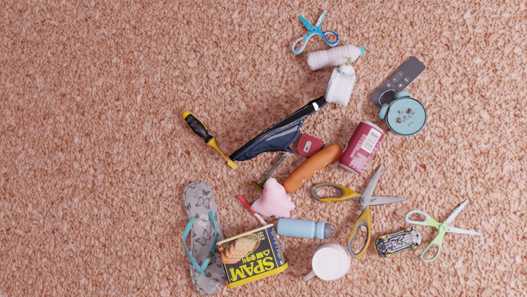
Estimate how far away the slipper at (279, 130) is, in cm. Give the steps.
Edges: (233, 160), (326, 101)
Physical size across the line of sight ≈ 25.4 cm
Apparent size = √((326 − 233)² + (160 − 101)²) = 110 px
Focal length ≈ 480 px
Distance from the camera = focal length × physical size ÷ apparent size = 480 × 25.4 ÷ 110 = 110.8 cm
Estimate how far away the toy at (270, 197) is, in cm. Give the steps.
Edges: (263, 188), (294, 207)
Physical size across the line of sight ≈ 8.5 cm
Apparent size = √((294 − 263)² + (207 − 188)²) = 36 px
Distance from the camera = focal length × physical size ÷ apparent size = 480 × 8.5 ÷ 36 = 113.3 cm
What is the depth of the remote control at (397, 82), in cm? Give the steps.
Edges: (374, 104), (419, 60)
Physical size across the line of sight ≈ 14.7 cm
Apparent size = √((419 − 374)² + (104 − 60)²) = 63 px
Distance from the camera = focal length × physical size ÷ apparent size = 480 × 14.7 ÷ 63 = 112.0 cm
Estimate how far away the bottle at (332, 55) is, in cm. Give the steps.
Edges: (307, 62), (364, 49)
Physical size across the line of sight ≈ 13.9 cm
Apparent size = √((364 − 307)² + (62 − 49)²) = 58 px
Distance from the camera = focal length × physical size ÷ apparent size = 480 × 13.9 ÷ 58 = 115.0 cm
